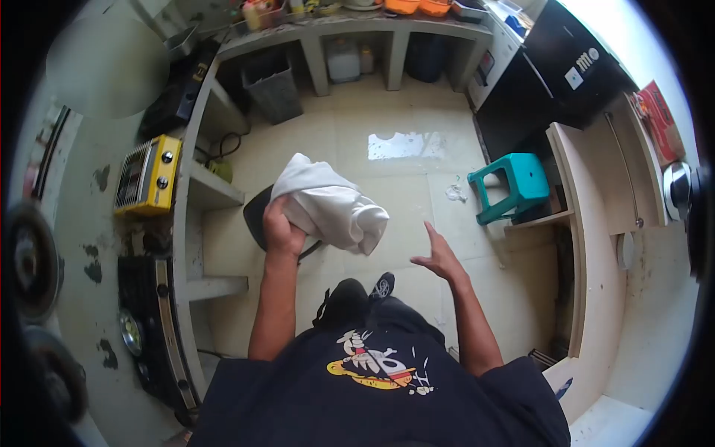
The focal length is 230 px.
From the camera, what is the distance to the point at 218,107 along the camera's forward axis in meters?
1.253

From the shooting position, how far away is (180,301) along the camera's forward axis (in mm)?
740

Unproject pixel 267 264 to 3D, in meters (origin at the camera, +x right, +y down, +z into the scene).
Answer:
(-0.151, 0.063, 0.358)

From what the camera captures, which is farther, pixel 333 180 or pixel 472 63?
pixel 472 63

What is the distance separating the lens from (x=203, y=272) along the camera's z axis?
1.435 m

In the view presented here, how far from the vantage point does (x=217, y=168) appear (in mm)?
1332

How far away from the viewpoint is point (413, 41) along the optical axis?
1.257 metres

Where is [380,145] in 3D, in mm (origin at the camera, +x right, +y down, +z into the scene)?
(160, -561, 1519)

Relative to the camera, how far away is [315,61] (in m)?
1.232

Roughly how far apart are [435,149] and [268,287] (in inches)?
59.61

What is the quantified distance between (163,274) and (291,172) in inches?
30.37

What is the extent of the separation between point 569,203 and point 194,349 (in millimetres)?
1910

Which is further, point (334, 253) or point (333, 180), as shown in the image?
point (334, 253)

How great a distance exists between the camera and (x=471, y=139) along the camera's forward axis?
149.8 cm

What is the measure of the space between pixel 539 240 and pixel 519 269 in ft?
0.929

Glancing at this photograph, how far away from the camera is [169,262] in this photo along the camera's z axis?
690mm

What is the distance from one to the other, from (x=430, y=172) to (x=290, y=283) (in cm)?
136.8

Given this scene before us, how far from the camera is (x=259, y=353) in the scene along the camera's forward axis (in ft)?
1.035

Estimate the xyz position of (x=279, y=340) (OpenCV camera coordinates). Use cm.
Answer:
(-12.9, 19.0, 33.0)

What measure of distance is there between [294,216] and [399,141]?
1.307 m
